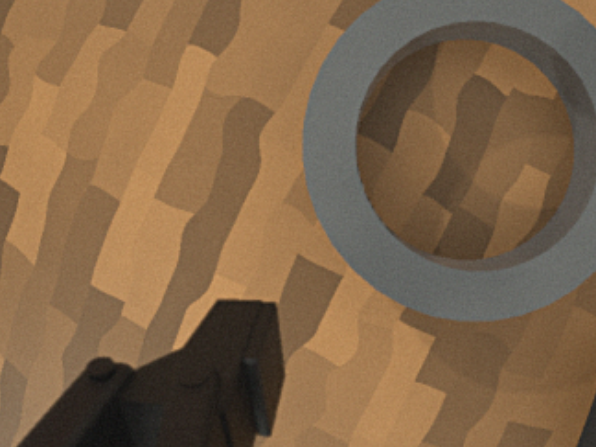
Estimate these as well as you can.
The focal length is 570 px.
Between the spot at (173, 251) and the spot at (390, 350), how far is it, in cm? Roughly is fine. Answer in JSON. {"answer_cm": 8}
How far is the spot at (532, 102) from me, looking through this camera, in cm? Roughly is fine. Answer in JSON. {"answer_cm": 18}
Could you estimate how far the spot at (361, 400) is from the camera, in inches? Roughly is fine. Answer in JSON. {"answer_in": 8}
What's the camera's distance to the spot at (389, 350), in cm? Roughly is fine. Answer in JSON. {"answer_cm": 19}
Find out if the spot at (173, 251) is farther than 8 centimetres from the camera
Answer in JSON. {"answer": true}
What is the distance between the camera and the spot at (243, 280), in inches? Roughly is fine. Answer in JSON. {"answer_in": 8}
